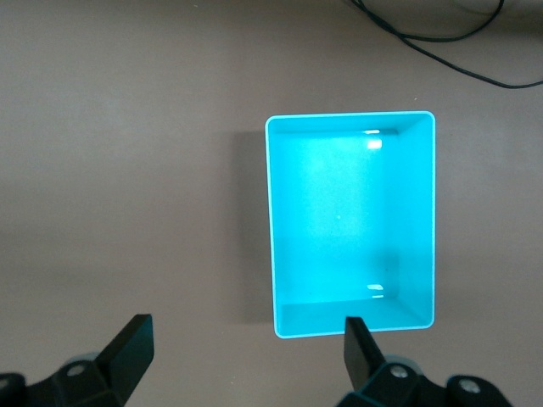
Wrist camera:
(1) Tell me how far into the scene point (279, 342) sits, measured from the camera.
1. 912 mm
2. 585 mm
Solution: 2
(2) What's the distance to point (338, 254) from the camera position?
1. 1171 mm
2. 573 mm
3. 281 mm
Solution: 2
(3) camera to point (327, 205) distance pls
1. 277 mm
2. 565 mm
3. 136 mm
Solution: 2
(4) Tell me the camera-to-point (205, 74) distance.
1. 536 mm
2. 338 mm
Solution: 1
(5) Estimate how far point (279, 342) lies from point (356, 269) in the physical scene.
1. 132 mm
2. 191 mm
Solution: 2
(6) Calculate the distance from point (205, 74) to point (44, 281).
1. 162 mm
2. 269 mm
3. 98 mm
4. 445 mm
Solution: 4
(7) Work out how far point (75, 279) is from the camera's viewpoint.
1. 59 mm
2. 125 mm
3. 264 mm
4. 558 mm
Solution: 4
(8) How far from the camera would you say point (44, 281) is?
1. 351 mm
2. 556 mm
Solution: 2
